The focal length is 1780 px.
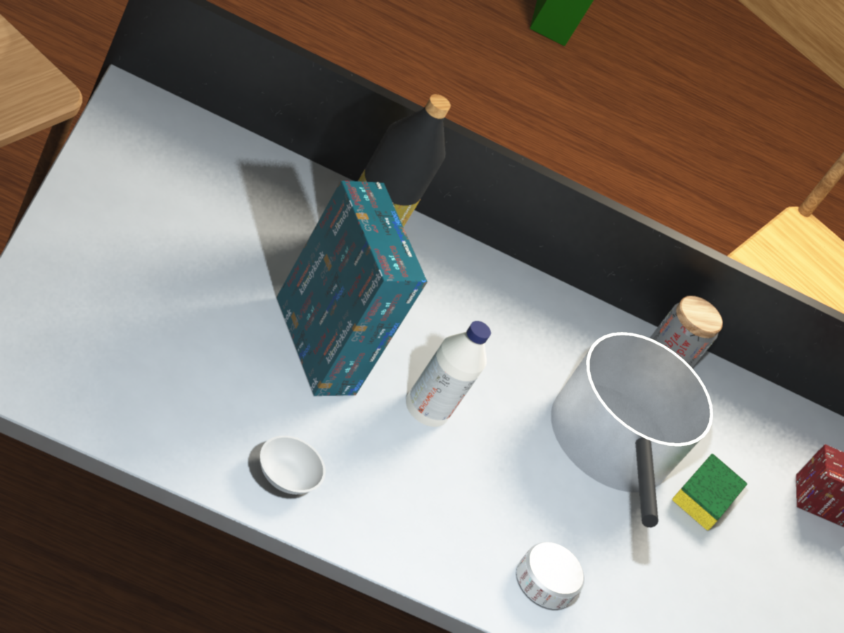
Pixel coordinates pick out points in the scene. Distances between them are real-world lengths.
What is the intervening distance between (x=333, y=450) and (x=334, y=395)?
94 mm

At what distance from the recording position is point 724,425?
2692mm

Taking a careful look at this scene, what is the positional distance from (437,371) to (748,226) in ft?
7.022

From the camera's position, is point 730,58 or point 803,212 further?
point 730,58

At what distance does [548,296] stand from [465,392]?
0.380 meters

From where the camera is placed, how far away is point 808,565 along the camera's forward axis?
256.4 centimetres

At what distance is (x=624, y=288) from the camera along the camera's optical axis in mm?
2743

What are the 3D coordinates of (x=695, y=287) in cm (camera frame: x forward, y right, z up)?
(271.8, 41.8, 4.5)

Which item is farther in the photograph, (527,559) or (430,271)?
(430,271)

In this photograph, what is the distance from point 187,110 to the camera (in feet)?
8.685

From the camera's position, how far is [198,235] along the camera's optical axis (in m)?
2.478

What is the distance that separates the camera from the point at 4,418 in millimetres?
2130

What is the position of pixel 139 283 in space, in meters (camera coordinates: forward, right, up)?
(2.370, -0.376, 0.044)

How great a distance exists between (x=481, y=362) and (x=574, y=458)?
23.6cm

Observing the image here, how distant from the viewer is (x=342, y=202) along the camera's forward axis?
2305 mm

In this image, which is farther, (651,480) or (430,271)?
(430,271)

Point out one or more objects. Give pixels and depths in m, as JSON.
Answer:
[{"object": "can", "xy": [550, 575], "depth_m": 2.286}, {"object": "bottle", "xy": [449, 375], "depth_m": 2.356}]

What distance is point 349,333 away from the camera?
2288 millimetres
